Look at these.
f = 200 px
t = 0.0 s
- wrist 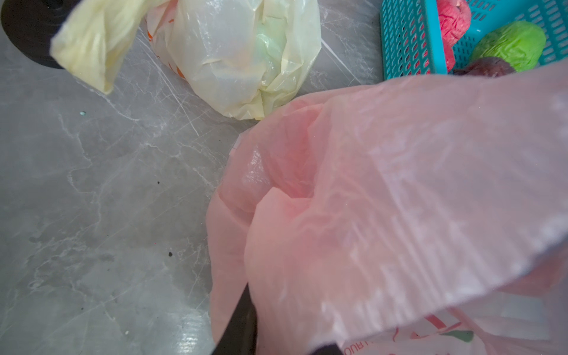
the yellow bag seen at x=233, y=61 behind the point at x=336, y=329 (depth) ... 0.106 m
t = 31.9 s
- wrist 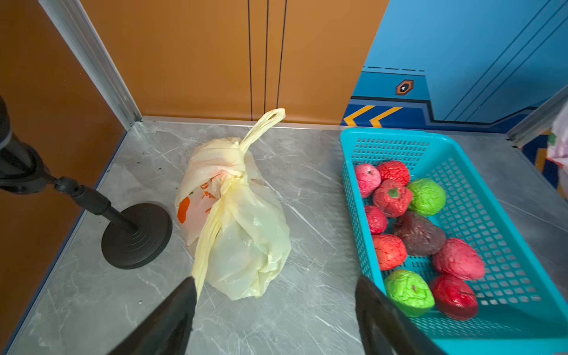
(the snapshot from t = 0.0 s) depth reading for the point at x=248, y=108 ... 0.202 m
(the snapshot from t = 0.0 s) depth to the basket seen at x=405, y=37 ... 0.241 m
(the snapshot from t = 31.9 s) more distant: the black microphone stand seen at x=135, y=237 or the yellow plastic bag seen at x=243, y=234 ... the black microphone stand
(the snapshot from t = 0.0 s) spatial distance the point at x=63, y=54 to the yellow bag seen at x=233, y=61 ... 0.112 m
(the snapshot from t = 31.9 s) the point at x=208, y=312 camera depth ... 0.322 m
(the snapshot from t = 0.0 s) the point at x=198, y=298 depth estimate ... 0.188 m
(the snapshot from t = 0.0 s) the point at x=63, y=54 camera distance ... 0.077 m
